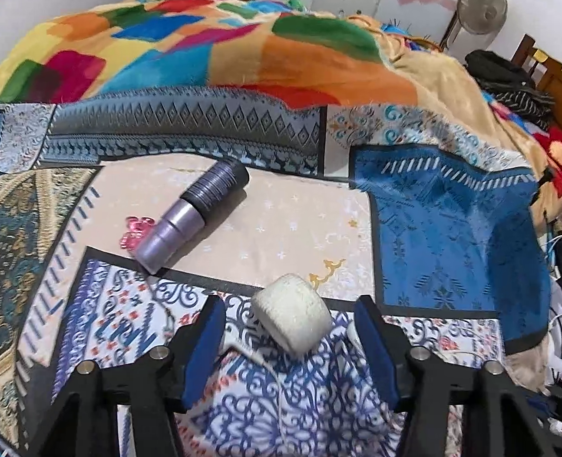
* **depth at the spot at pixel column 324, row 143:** 10.1 inches.
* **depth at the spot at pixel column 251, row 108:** 9.5 inches.
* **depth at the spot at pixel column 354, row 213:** 7.5 inches.
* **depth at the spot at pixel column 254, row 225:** 6.7 inches.
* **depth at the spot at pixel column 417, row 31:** 51.8 inches.
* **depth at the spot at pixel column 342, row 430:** 4.3 inches.
